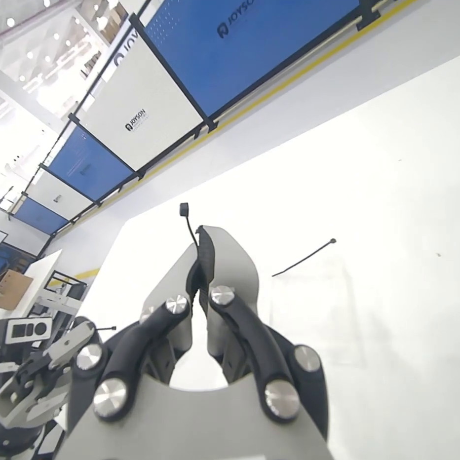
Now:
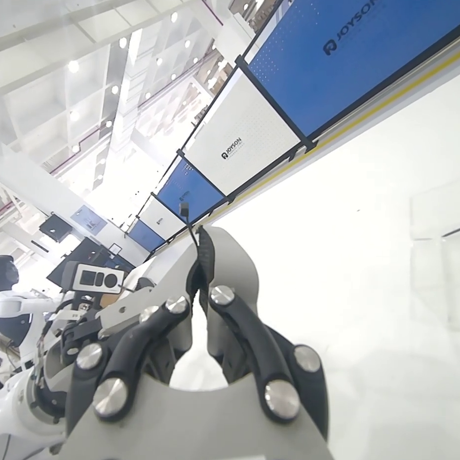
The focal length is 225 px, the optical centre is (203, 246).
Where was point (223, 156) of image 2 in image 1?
[128, 127]
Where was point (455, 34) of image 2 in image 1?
[315, 44]
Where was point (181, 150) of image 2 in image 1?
[74, 115]
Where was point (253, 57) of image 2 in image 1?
[149, 19]
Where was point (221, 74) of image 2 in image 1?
[113, 15]
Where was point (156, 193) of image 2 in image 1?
[48, 165]
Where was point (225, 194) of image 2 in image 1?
[134, 169]
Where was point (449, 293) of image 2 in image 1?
[275, 316]
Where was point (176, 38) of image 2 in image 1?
out of view
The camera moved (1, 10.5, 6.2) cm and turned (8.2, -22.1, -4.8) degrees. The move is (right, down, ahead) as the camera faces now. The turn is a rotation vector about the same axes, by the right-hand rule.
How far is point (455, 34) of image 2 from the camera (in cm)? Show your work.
Same point in image 1: (315, 44)
Lens distortion: too large to triangulate
Depth by eye ≈ 134.3 cm
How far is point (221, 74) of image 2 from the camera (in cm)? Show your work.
Same point in image 1: (113, 15)
Lens distortion: too large to triangulate
Depth by eye ≈ 613.3 cm
